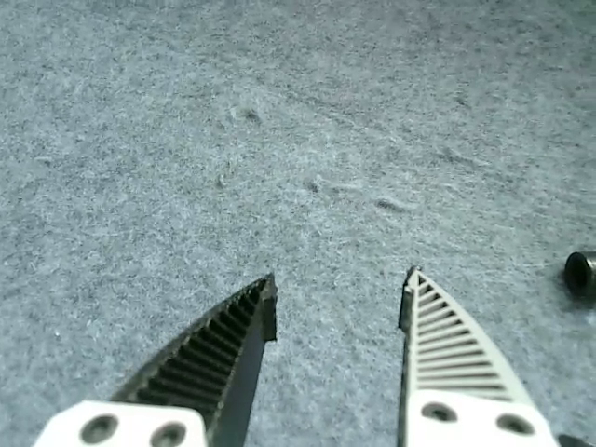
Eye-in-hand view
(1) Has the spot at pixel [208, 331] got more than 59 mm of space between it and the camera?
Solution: yes
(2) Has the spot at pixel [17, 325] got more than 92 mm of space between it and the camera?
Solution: yes
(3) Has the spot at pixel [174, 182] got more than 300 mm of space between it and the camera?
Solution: no
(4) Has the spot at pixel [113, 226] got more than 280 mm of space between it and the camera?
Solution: no
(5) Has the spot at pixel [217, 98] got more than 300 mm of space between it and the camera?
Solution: no
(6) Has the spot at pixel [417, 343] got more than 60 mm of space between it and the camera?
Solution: yes
